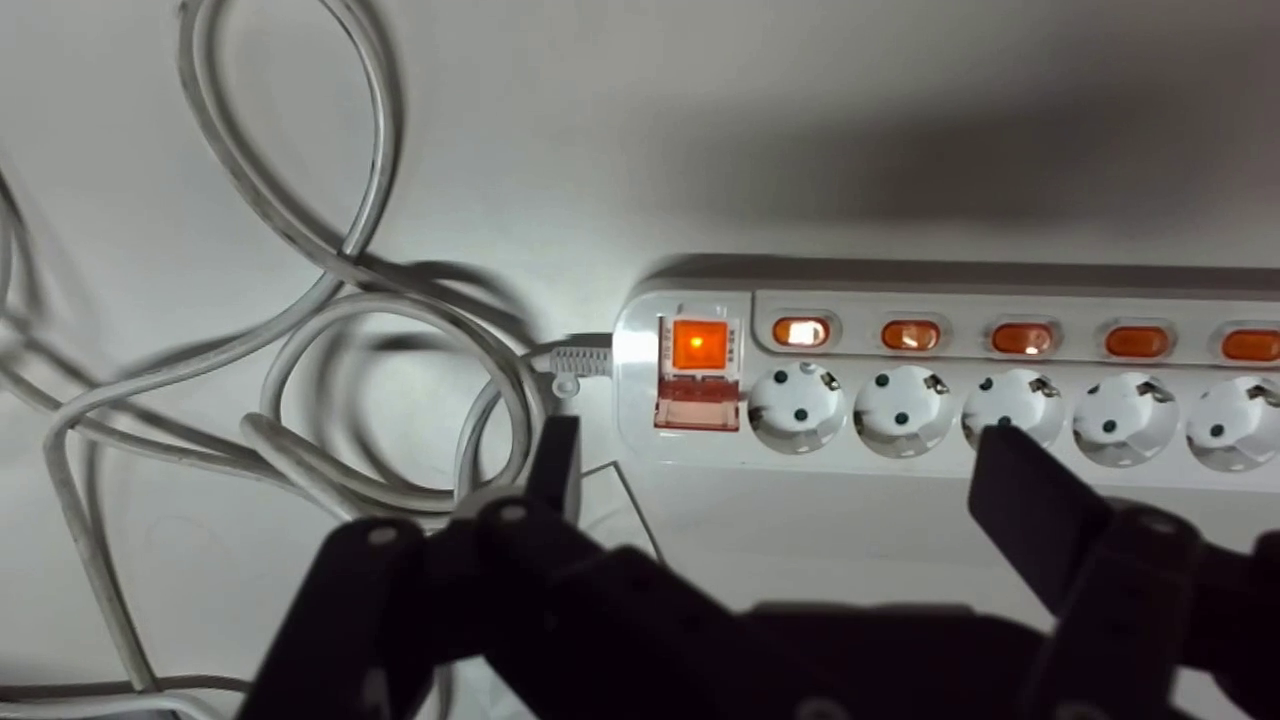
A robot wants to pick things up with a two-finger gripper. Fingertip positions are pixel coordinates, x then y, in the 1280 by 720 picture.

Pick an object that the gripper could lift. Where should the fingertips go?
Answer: [[693, 453], [696, 372]]

